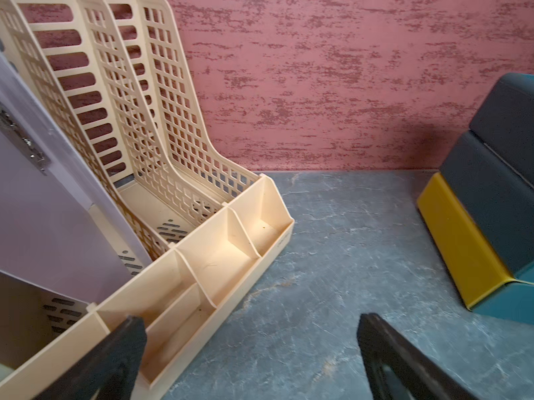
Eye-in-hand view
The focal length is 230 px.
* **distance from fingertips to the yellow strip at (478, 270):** 35.0cm
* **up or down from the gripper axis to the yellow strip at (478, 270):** down
